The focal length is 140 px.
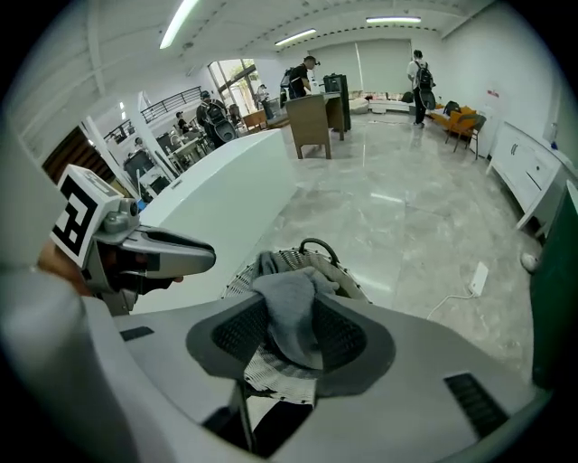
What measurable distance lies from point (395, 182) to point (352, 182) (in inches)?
15.56

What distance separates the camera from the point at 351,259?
0.727m

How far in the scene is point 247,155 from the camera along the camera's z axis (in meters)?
0.739

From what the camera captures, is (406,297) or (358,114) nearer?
(406,297)

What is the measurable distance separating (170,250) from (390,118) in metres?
4.539

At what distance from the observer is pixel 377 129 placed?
200.6cm

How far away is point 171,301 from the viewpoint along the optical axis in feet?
1.714

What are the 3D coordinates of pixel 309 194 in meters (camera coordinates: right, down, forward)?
(0.168, -0.280, 1.185)

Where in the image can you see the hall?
(311, 78)

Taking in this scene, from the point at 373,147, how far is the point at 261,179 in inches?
64.65

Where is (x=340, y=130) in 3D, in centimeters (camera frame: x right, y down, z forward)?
(77.4, -149.2, 181.4)

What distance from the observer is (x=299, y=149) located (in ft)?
5.383

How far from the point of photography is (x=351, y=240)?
0.801 m

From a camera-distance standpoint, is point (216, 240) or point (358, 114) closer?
point (216, 240)

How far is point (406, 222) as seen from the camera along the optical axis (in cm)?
76.0

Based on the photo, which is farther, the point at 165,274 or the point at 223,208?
the point at 223,208

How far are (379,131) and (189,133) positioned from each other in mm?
4345

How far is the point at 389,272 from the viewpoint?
616 mm
